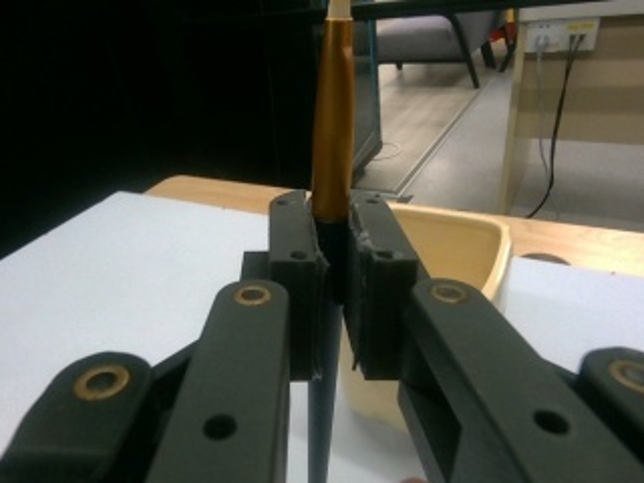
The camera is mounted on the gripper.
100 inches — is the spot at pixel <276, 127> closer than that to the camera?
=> Yes
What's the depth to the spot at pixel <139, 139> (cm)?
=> Somewhere near 139.3 centimeters.
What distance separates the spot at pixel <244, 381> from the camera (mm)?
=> It's about 56 millimeters away.
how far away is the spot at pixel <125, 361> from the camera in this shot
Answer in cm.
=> Maybe 6.2 centimeters.
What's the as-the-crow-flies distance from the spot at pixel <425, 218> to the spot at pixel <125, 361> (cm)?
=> My estimate is 22.3 centimeters.
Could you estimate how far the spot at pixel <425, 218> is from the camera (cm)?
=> The spot at pixel <425, 218> sits about 26.3 centimeters away.
